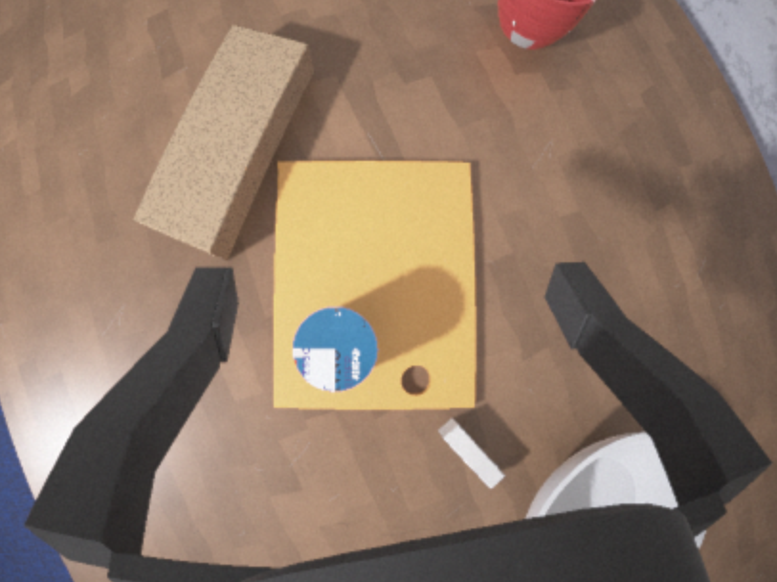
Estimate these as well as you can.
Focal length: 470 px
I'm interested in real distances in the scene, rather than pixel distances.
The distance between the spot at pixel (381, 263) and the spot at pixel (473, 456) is 141 millimetres.
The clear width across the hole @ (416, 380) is 20 millimetres.
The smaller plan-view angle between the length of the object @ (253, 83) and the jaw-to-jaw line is 67°.
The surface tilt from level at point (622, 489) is 0°.
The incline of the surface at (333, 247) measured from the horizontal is 0°.
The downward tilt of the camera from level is 85°.
